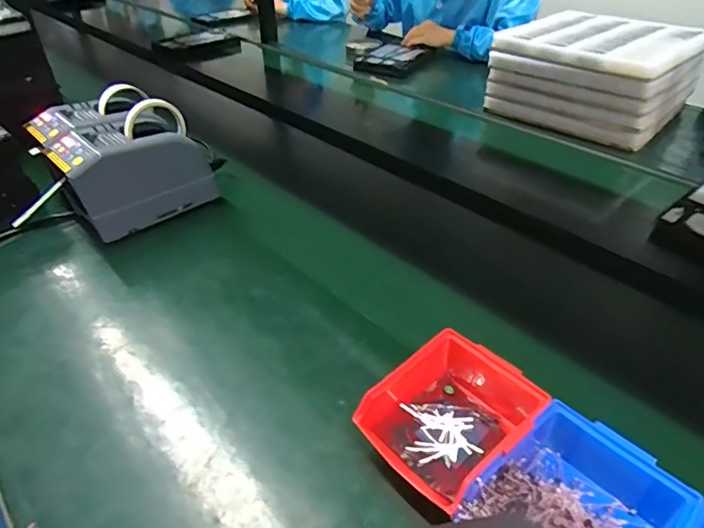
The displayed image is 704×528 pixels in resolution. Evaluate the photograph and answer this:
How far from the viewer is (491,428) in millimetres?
470

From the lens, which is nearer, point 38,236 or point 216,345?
point 216,345

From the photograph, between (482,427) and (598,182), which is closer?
(482,427)

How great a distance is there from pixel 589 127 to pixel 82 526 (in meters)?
1.029

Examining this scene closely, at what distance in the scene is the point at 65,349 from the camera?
577mm

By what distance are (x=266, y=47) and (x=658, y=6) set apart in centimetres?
143.2

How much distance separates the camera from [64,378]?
543 mm

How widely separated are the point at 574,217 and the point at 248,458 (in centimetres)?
93.8

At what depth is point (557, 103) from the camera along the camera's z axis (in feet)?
3.316

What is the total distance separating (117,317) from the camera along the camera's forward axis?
616 millimetres

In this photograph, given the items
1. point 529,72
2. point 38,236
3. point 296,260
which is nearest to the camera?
point 296,260

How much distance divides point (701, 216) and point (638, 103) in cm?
29.4

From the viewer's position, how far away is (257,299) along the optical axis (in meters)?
0.630

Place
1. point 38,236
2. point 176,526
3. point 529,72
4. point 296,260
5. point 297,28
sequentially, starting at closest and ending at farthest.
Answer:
point 176,526, point 296,260, point 38,236, point 529,72, point 297,28

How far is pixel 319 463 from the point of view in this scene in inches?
18.00

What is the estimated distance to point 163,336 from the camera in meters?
0.592

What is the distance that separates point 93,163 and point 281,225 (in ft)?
0.886

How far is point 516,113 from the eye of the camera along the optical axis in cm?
106.1

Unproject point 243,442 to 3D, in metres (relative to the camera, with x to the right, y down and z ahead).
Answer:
(-0.105, 0.173, 0.476)

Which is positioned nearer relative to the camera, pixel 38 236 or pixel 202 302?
pixel 202 302

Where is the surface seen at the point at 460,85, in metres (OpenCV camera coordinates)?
(0.303, -0.499, 1.372)

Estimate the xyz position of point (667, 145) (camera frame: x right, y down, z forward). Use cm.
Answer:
(73.6, -27.7, 114.4)

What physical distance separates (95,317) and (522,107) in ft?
2.978
